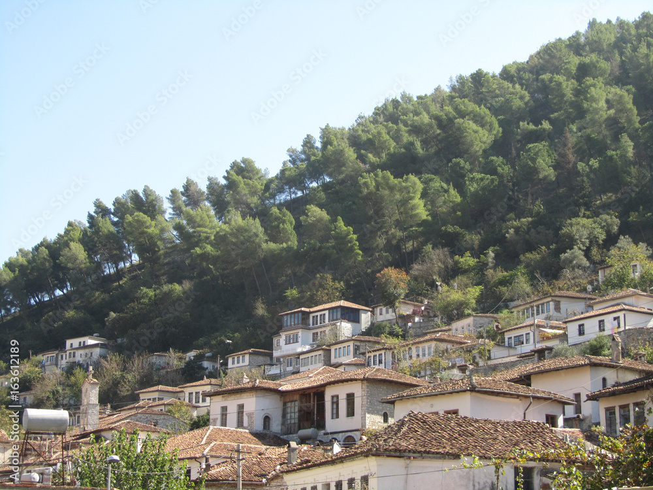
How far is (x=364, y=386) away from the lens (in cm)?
2945

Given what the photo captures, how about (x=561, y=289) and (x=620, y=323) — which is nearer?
(x=620, y=323)

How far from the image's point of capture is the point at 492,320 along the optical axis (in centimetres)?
5122

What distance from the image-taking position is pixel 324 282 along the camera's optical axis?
6681 cm

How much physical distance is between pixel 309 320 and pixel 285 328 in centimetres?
226

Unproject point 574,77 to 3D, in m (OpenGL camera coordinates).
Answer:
(25.44, 17.15, -77.25)

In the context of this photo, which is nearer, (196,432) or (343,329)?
(196,432)

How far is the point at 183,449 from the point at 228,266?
48.8 metres

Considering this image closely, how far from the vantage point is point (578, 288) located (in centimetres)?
5247

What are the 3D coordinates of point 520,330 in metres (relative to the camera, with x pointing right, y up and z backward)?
(11.46, -5.03, -44.50)

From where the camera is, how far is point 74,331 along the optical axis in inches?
3145

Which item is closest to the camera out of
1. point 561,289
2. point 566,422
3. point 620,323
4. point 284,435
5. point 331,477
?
point 331,477

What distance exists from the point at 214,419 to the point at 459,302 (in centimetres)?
2711

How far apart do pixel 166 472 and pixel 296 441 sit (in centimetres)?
1209

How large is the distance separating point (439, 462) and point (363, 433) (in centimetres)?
1172

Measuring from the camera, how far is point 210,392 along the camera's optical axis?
34.7m

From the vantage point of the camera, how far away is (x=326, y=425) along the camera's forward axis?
3073 centimetres

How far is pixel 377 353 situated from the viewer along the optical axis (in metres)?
49.7

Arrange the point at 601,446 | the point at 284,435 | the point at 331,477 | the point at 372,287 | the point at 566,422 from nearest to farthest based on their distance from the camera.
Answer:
the point at 601,446 → the point at 331,477 → the point at 566,422 → the point at 284,435 → the point at 372,287

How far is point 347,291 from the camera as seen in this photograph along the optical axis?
220 ft

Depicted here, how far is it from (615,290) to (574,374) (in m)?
23.3

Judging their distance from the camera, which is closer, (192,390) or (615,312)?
(615,312)

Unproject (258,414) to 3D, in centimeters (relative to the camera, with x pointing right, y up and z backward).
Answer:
(-296, -735, -3272)
